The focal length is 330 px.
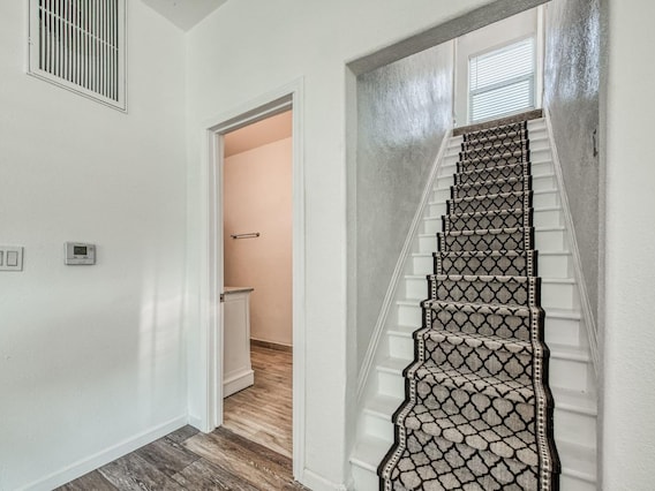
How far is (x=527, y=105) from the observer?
15.7ft

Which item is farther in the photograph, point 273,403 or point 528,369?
point 273,403

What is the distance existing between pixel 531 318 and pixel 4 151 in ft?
8.88

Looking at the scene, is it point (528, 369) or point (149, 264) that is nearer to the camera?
point (528, 369)

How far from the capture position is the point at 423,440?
1.53 metres

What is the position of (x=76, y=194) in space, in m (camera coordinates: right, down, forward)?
(-1.34, -0.28, 1.73)

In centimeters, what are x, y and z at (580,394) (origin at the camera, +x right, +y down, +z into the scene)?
(113, 67, 149)

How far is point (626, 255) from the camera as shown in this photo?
0.94 metres

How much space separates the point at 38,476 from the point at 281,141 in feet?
12.1

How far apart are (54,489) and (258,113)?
2229 millimetres

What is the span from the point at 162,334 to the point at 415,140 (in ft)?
7.89

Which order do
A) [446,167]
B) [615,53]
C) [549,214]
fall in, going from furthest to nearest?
1. [446,167]
2. [549,214]
3. [615,53]

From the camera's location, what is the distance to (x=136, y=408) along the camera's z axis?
196 cm

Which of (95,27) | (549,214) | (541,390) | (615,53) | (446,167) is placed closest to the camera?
(615,53)

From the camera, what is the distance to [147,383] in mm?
2011

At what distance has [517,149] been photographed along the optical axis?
319 cm

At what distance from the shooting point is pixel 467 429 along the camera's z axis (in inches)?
58.2

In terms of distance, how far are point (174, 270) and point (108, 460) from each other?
1.11m

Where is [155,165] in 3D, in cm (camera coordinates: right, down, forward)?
(-111, -52, 209)

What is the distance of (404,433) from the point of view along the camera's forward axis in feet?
5.17

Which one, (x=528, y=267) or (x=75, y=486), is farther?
(x=528, y=267)

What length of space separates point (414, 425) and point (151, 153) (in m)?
2.16

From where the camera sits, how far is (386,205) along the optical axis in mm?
2097
